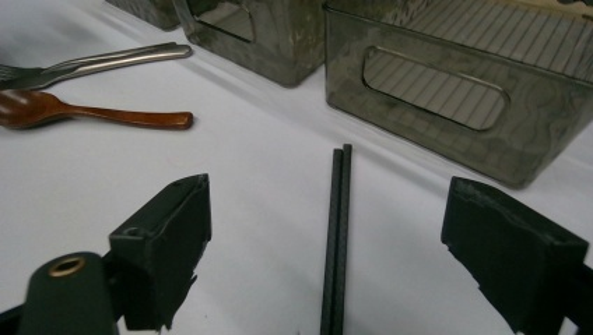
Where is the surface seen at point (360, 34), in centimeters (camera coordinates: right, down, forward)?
(3.8, -8.0, 18.1)

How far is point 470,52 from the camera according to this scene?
148 mm

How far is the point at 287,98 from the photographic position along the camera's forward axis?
0.25 metres

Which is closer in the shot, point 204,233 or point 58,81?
point 204,233

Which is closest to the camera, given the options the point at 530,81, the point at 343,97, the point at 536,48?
the point at 530,81

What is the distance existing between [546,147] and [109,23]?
43.8cm

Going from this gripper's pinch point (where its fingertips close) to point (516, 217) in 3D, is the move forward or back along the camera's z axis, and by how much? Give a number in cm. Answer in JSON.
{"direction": "back", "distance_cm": 4.2}

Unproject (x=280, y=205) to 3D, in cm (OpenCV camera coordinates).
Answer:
(-1.0, 2.3, 18.6)

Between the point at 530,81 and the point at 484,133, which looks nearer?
the point at 530,81

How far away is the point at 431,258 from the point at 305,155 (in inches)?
3.91

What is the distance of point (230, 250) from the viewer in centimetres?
17.1

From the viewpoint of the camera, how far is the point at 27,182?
0.707ft

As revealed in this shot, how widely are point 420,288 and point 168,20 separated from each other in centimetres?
34.8

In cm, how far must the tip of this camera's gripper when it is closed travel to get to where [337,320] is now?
7.3

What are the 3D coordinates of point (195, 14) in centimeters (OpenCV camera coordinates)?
(-9.3, -14.0, 27.7)

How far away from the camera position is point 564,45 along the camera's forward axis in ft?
0.89

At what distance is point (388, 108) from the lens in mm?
203

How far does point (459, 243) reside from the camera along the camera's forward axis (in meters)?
0.09

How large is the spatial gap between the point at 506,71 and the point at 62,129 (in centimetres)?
31.1

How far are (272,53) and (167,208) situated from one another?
0.20 metres

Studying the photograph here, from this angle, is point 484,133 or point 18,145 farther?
point 18,145

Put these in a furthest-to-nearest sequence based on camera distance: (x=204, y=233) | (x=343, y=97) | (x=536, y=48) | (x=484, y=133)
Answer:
(x=536, y=48)
(x=343, y=97)
(x=484, y=133)
(x=204, y=233)

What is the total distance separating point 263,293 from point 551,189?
0.597 ft

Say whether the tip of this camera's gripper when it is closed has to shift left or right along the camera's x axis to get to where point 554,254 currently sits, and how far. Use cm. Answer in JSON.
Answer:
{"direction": "right", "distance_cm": 4.3}

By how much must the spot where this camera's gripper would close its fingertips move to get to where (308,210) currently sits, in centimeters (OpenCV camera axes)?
(-0.1, 1.9, 7.0)

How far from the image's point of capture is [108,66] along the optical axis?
29.5 centimetres

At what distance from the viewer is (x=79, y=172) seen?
217 millimetres
